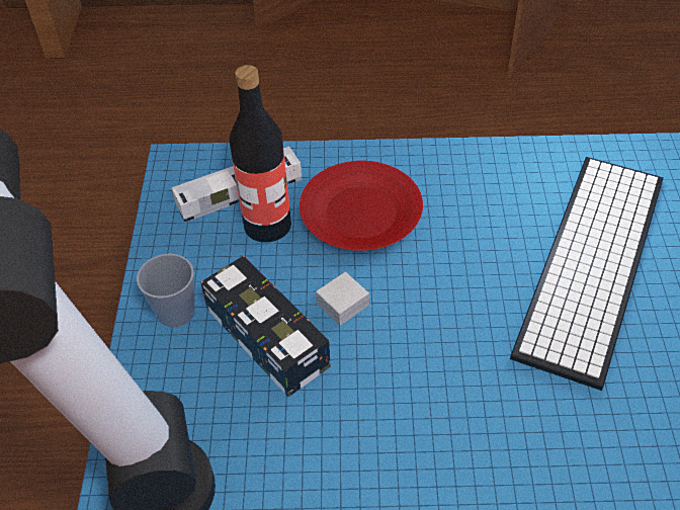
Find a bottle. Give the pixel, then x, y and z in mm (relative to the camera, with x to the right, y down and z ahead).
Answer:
[259,164], at (-114, -128, 1211)

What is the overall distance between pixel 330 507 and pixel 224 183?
55.7 cm

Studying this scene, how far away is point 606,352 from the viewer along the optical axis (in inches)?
46.14

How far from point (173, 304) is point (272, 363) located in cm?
16.8

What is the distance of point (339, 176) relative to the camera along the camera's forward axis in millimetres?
1408

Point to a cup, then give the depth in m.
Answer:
(168, 281), 1.247 m

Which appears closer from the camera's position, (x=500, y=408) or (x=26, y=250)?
(x=26, y=250)

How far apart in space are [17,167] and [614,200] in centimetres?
90.6

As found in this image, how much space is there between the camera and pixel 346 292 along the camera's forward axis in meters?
1.230

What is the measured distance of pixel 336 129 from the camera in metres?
2.455

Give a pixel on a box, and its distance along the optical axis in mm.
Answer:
(266, 325), 1154 mm

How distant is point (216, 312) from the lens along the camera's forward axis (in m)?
1.225

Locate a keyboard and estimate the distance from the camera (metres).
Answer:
[589,274], 1.261 metres

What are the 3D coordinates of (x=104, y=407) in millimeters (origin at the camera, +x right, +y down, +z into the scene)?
(-231, 150, 843)

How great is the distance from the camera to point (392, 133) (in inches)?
95.98

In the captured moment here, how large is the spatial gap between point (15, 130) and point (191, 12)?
0.725 meters

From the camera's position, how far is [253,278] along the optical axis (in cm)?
120.6

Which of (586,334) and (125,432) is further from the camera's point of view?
(586,334)

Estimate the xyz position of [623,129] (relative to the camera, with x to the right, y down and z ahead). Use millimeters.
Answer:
(814, -361, 2424)

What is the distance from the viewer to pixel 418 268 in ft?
4.252
